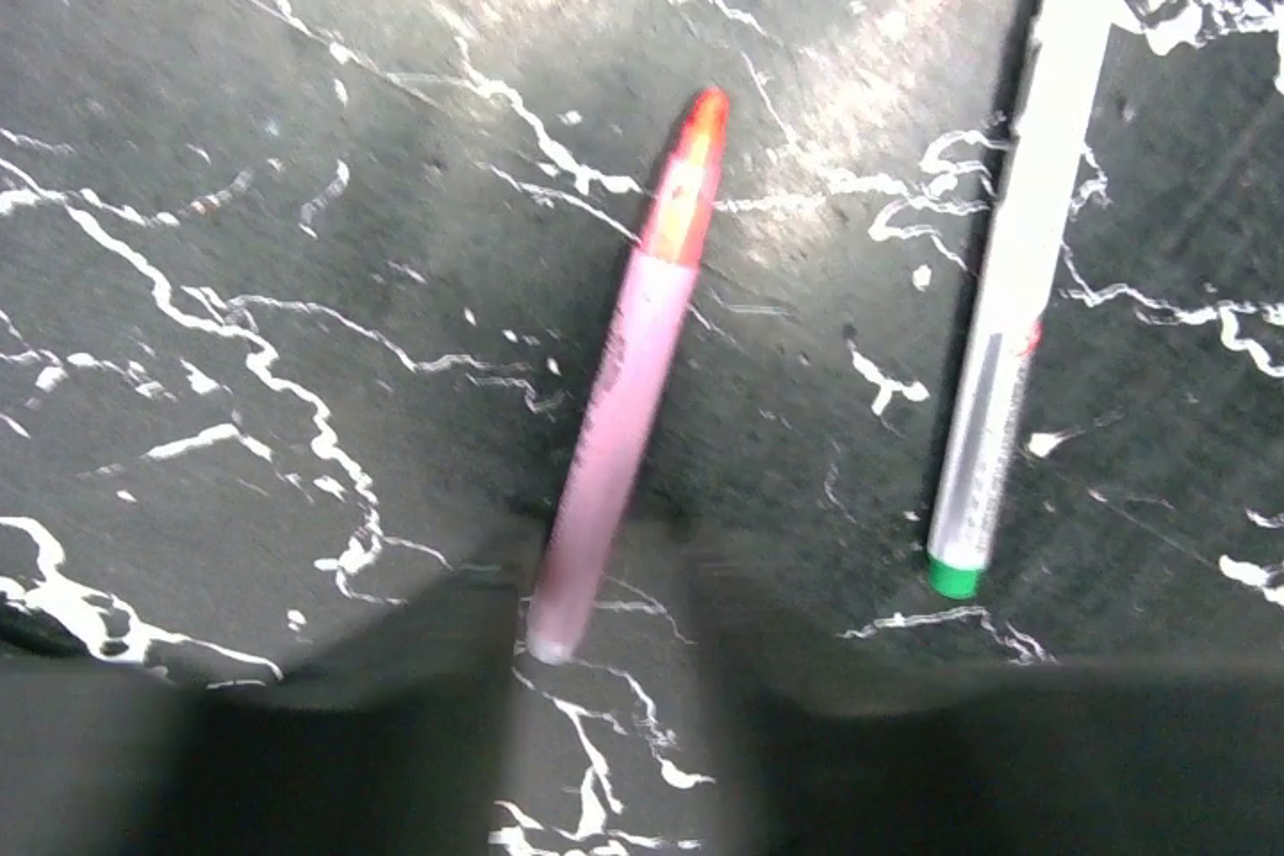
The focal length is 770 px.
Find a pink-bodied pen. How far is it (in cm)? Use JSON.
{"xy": [664, 259], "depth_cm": 12.1}
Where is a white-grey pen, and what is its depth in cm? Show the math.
Location: (1026, 257)
Endpoints: (980, 288), (1048, 303)
Size in the image = √((1048 − 980)² + (303 − 288)²) = 70 px
Actual size ≈ 1.1 cm
Distance from the camera = focal length × actual size ÷ size in the image = 770 × 1.1 ÷ 70 = 12.1 cm
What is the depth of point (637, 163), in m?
0.12
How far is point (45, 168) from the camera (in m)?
0.12
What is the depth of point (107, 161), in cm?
12.1
